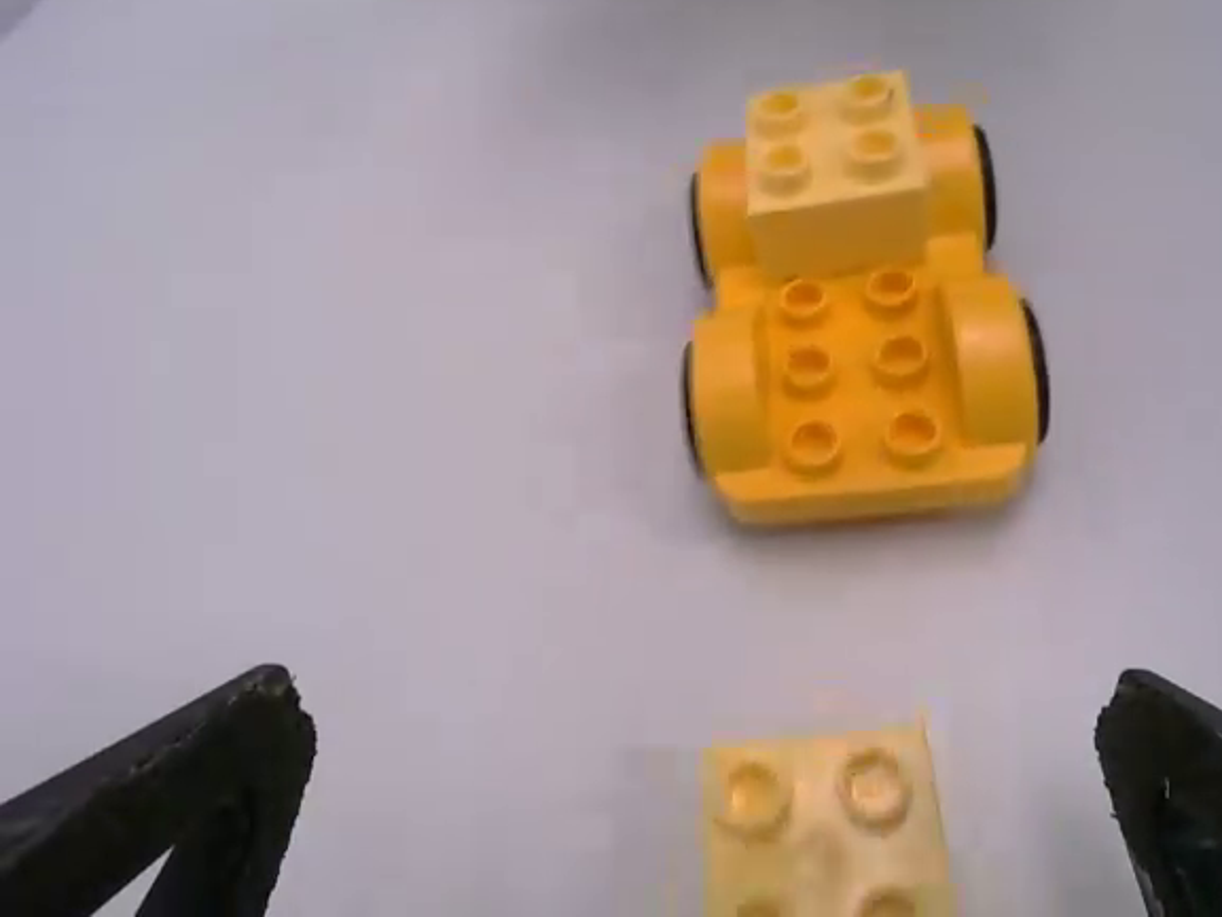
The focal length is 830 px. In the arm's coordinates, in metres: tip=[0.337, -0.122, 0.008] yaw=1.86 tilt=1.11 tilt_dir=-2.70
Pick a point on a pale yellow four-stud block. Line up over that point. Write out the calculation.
Pale yellow four-stud block: pixel (841, 217)
Going straight down, the gripper lands at: (750, 765)
Gap right in the picture ≈ 0.025 m
Gap up in the picture ≈ 0.088 m
Picture right, in the arm's axes = (cos(yaw), sin(yaw)) = (cos(1.86), sin(1.86)) = (-0.285, 0.958)
Picture up, in the arm's axes = (-sin(yaw), cos(yaw)) = (-0.958, -0.285)
Move = gap right · picture right + gap up · picture up = 0.025 · (-0.285, 0.958) + 0.088 · (-0.958, -0.285) = (-0.091, -0.001) m
Target = tip + move = (0.337, -0.122) + (-0.091, -0.001) = (0.246, -0.123) m
Distance to move = √((-0.091)² + (-0.001)²) = 0.091 m
Already lined up (within 0.02 m)? 0.091 ≥ 0.02, so no
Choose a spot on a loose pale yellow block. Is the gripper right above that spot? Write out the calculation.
Loose pale yellow block: pixel (816, 833)
Going straight down, the gripper lands at: (750, 765)
Gap right in the picture ≈ 0.009 m
Gap up in the picture ≈ -0.009 m
Picture right, in the arm's axes = (cos(yaw), sin(yaw)) = (cos(1.86), sin(1.86)) = (-0.285, 0.958)
Picture up, in the arm's axes = (-sin(yaw), cos(yaw)) = (-0.958, -0.285)
Move = gap right · picture right + gap up · picture up = 0.009 · (-0.285, 0.958) + (-0.009) · (-0.958, -0.285) = (0.006, 0.011) m
Target = tip + move = (0.337, -0.122) + (0.006, 0.011) = (0.343, -0.111) m
Distance to move = √(0.006² + 0.011²) = 0.013 m
Lined up (within 0.02 m)? 0.013 < 0.02, so yes
